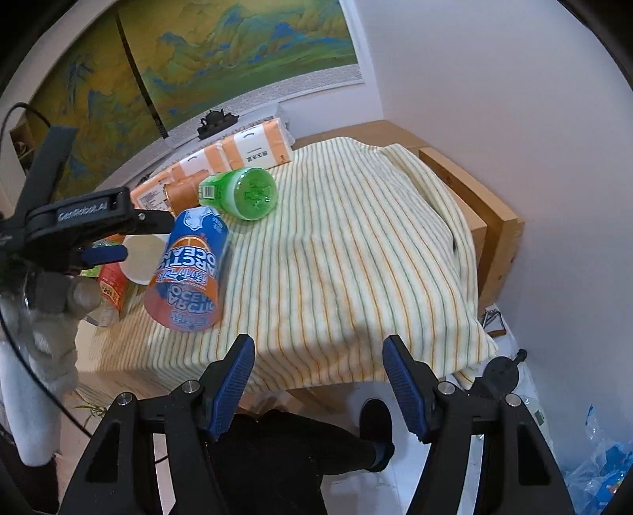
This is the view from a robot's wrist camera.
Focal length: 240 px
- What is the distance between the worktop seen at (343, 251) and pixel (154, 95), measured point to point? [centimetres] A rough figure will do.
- Straight line: 196 cm.
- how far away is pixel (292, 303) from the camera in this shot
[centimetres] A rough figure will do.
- Maybe 19 cm.
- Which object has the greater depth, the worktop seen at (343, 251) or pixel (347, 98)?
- Pixel (347, 98).
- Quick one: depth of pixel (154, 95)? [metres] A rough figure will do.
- I'd estimate 1.10 m.
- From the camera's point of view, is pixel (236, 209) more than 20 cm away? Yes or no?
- yes
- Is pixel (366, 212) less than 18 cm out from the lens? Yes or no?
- no
